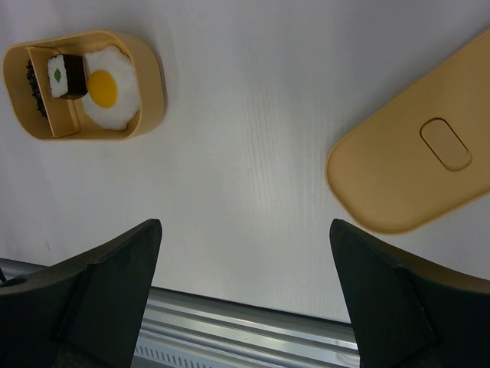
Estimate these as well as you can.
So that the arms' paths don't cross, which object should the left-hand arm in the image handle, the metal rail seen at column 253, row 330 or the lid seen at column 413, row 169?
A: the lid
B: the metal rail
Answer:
B: the metal rail
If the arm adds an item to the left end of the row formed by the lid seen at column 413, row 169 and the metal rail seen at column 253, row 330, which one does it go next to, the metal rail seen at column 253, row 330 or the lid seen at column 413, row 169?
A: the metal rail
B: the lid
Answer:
A: the metal rail
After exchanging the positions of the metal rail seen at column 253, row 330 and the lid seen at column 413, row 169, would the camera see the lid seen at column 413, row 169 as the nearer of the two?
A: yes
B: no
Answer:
B: no
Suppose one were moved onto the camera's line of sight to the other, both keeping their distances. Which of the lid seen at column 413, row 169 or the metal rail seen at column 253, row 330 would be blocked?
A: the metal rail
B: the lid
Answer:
A: the metal rail
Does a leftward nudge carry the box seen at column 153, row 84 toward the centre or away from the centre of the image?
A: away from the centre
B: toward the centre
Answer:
A: away from the centre
